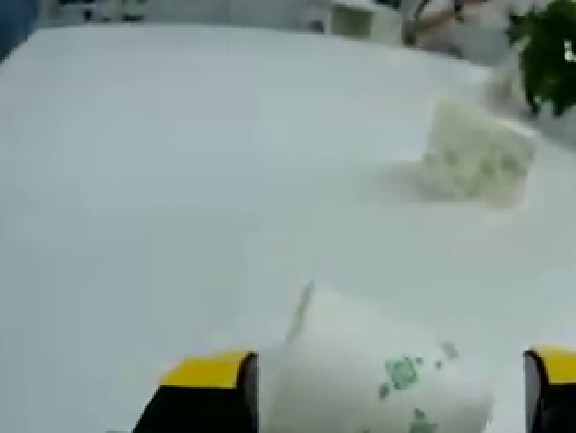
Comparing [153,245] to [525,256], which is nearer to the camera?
[153,245]

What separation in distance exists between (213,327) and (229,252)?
0.201ft

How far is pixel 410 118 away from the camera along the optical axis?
0.523 metres

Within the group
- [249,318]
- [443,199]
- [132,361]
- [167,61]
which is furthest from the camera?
[167,61]

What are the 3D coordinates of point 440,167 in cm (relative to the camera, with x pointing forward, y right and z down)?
(33.1, 14.2, -4.6)

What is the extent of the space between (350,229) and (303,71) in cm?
42.5

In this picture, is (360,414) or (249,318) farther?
(249,318)

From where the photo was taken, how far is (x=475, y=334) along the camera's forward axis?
21.2 cm

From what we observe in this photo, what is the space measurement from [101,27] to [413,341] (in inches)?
36.29

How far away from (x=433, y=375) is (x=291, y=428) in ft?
0.183

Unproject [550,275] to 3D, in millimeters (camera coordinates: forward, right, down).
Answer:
(266, 222, 56)

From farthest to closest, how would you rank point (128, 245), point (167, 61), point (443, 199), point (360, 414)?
1. point (167, 61)
2. point (443, 199)
3. point (128, 245)
4. point (360, 414)

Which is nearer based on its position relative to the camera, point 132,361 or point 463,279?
point 132,361

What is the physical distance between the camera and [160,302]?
207 mm

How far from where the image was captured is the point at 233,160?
0.344m

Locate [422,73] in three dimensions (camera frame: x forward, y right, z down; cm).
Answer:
(82.1, 31.4, -34.6)

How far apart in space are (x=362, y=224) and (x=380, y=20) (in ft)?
9.514

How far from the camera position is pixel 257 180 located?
1.063 ft

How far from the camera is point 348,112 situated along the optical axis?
0.491 meters

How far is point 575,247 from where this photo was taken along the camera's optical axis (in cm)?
30.7

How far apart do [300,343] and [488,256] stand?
8.92 inches

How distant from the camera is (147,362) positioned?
175 mm

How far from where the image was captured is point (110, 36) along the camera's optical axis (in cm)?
67.4
